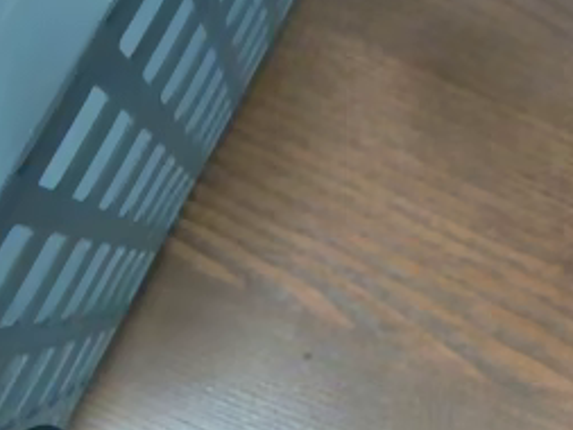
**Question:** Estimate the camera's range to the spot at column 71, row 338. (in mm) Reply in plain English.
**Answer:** The camera sees the spot at column 71, row 338 at a depth of 290 millimeters.

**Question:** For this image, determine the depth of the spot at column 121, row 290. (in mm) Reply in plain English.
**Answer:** The spot at column 121, row 290 appears at a camera distance of 328 millimeters.

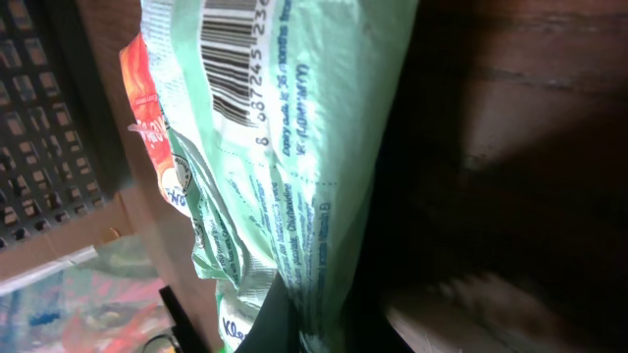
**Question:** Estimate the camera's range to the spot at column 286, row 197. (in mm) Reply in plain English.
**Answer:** The camera sees the spot at column 286, row 197 at a depth of 63 millimeters.

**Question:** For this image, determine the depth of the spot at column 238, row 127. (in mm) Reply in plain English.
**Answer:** The spot at column 238, row 127 appears at a camera distance of 67 millimeters.

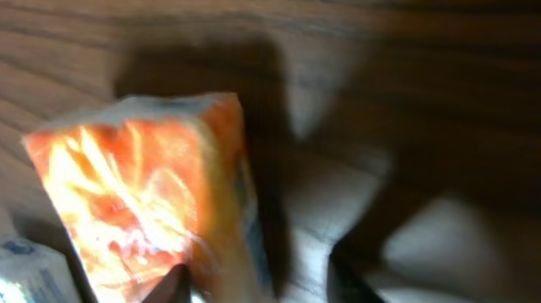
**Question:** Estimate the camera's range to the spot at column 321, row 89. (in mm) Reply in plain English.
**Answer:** The camera sees the spot at column 321, row 89 at a depth of 77 millimeters.

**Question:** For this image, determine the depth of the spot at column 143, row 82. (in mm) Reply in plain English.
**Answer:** The spot at column 143, row 82 appears at a camera distance of 99 millimeters.

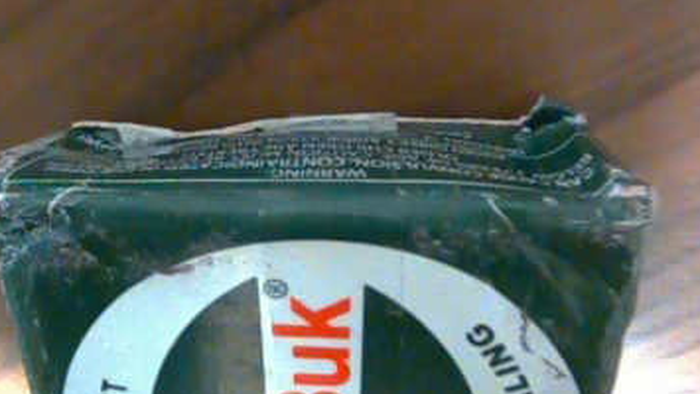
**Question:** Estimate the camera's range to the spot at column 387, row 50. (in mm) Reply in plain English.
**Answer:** The camera sees the spot at column 387, row 50 at a depth of 75 millimeters.

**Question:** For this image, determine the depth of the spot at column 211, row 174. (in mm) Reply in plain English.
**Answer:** The spot at column 211, row 174 appears at a camera distance of 63 millimeters.

